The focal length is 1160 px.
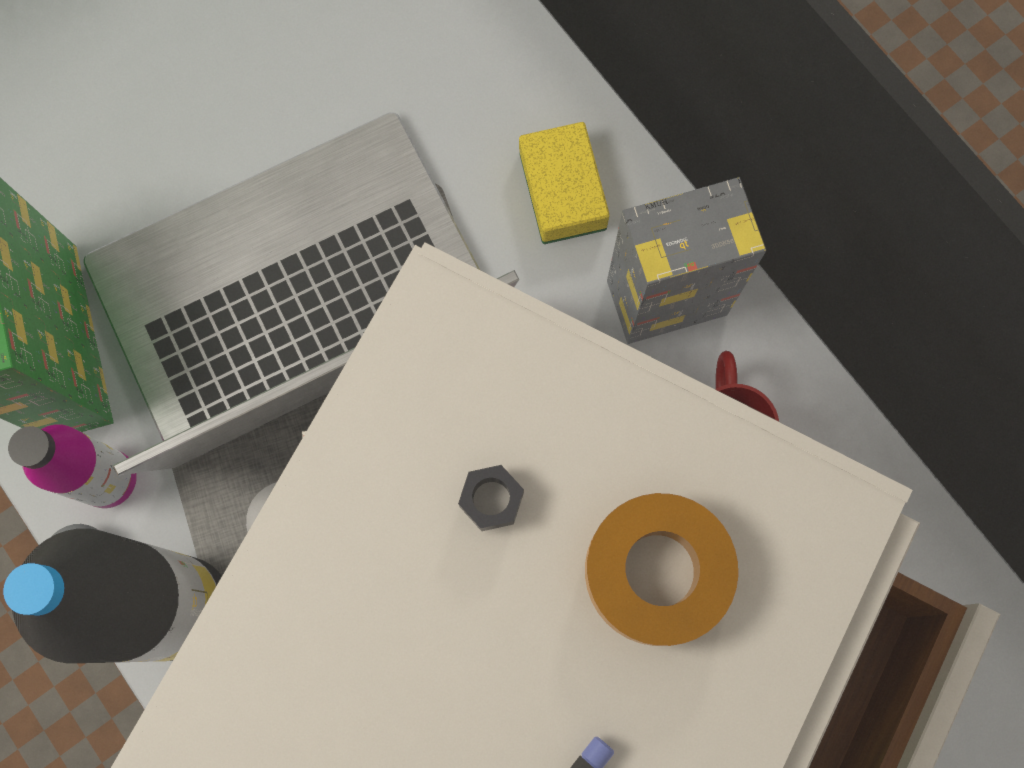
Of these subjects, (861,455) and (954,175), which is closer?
(954,175)

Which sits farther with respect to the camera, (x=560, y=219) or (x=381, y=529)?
(x=560, y=219)

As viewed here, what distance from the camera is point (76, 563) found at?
2.397ft

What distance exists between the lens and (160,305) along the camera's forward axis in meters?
1.042

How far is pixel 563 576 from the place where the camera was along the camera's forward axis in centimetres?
51.7

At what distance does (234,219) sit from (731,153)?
0.529m

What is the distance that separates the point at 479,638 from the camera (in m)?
0.512

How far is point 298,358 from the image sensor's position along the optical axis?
102.9 centimetres

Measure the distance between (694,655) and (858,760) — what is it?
20.4cm

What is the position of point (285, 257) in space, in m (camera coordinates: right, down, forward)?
(-0.205, -0.114, 1.051)

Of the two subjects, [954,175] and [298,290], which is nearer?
[954,175]

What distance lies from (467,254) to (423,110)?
0.155m

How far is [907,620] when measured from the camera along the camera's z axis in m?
0.693

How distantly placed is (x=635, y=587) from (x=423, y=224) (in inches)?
23.81

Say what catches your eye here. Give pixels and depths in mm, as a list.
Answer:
- nut (484, 478): 514 mm

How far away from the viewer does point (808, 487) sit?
1.723 ft

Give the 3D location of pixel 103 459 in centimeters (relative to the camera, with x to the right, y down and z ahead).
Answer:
(-33.1, 6.1, 94.2)

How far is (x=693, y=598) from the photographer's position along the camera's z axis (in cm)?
49.6
